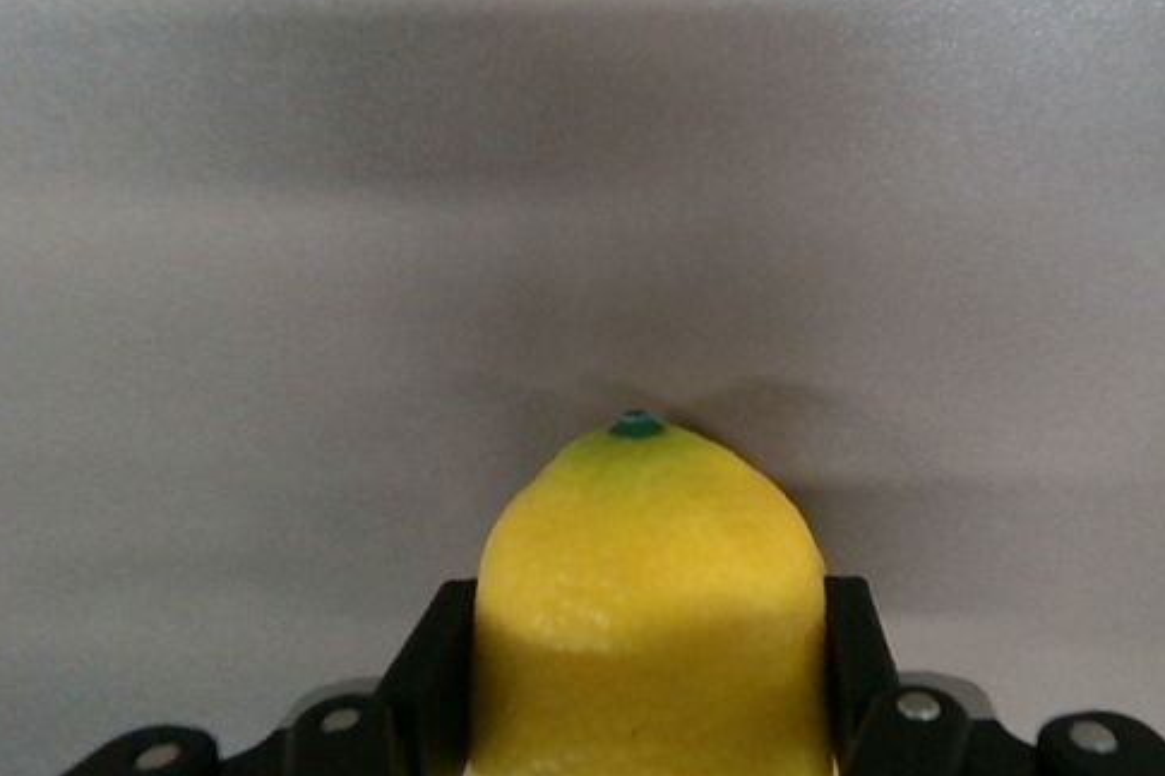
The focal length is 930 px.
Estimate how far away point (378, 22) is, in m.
0.14
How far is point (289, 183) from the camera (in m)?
0.15
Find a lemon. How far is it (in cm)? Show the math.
Pixel: (652, 592)
Edge pixels: (476, 633), (822, 633)
Size in pixels = 822 - 476 = 346 px
Real size ≈ 5.0 cm
Depth = focal length × real size / size in pixels = 930 × 5.0 / 346 = 13.4 cm
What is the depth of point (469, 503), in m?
0.17
